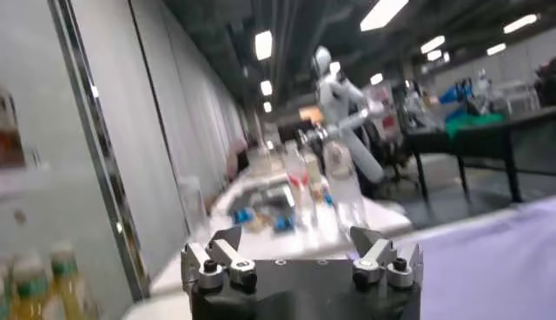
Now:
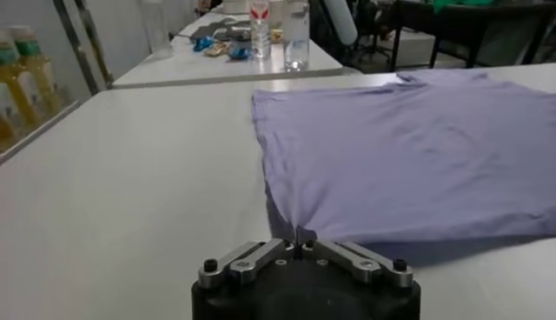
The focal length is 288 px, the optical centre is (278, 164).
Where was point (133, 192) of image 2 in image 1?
out of view
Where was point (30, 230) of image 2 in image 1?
out of view
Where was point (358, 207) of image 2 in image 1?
out of view
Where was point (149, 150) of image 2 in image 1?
out of view
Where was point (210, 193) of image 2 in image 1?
out of view
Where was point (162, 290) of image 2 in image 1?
out of view
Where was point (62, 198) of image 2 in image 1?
out of view
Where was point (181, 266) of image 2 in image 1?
out of view
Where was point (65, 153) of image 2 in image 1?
out of view
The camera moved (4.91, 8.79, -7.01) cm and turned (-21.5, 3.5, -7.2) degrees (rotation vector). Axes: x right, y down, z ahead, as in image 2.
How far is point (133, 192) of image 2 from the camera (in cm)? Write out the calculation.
Match in image 1: out of view, so can't triangulate
Depth by eye ≈ 34.1 cm
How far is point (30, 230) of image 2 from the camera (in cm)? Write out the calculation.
Match in image 1: out of view, so can't triangulate
Depth by eye ≈ 29.7 cm
